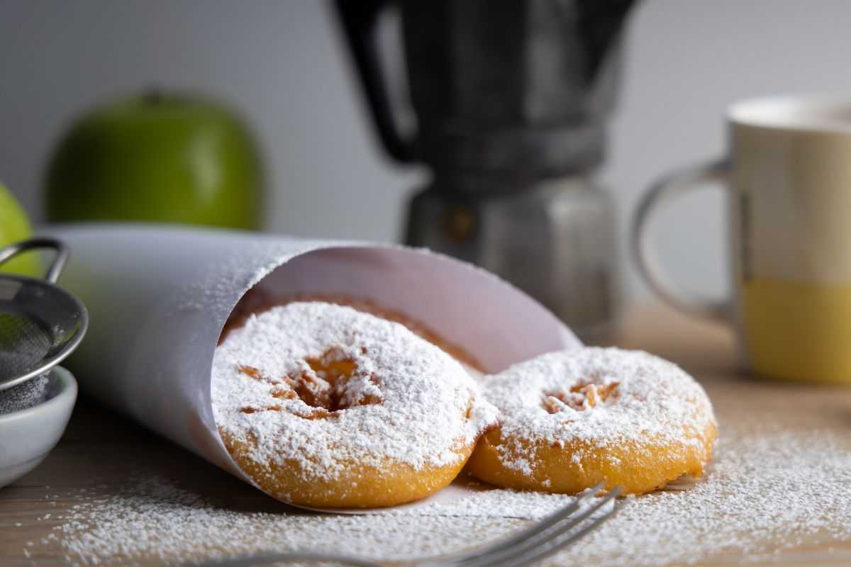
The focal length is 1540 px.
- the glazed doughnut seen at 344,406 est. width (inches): 3
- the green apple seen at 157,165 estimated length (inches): 4
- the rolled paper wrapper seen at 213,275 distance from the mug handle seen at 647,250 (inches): 7
